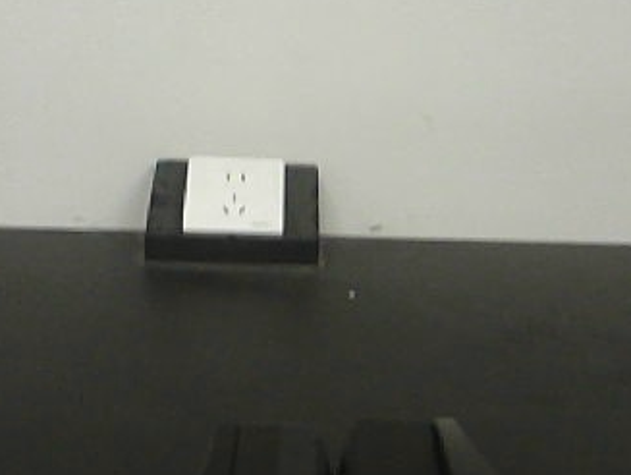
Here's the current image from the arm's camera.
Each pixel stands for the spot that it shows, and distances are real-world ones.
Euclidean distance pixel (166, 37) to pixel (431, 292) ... 0.330 m.
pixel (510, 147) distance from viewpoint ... 0.881 m.
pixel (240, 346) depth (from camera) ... 0.618 m.
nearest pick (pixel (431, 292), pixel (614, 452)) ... Pixel (614, 452).
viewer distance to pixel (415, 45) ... 0.847 m.
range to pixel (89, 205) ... 0.882 m.
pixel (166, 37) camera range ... 0.836 m.
